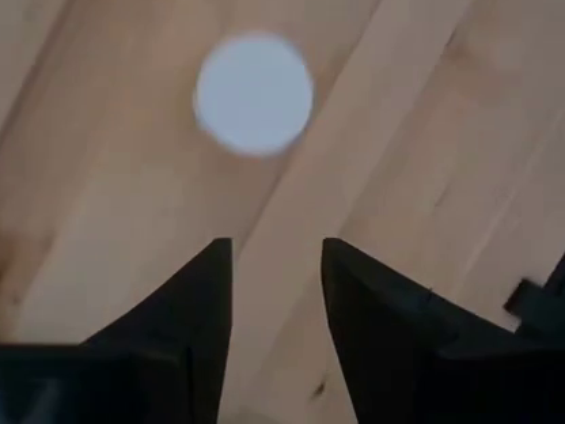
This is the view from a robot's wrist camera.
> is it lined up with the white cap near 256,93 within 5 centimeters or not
Yes
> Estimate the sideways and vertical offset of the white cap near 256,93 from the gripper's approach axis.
Move the gripper 0.005 meters to the left and 0.030 meters up.
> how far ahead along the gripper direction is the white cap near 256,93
About 0.078 meters along the axis.
